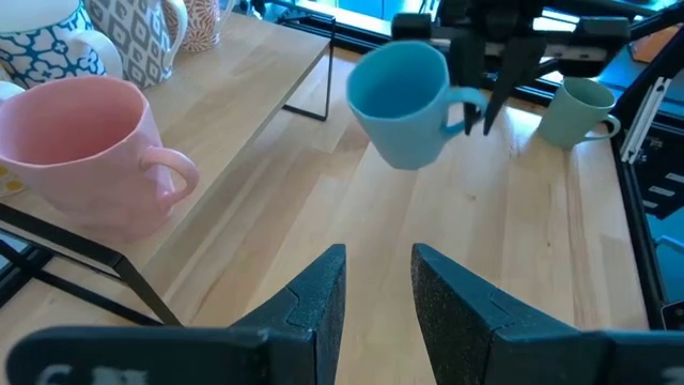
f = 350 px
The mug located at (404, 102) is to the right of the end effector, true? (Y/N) Y
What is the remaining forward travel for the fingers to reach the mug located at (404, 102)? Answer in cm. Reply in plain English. Counting only the direction the gripper points, the mug located at (404, 102) is ahead of the jaw tips by 24.2 cm.
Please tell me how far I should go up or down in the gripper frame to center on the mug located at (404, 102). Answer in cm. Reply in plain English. In the gripper's frame, the vertical correction needed to align with the mug located at (404, 102) is 2.7 cm up.
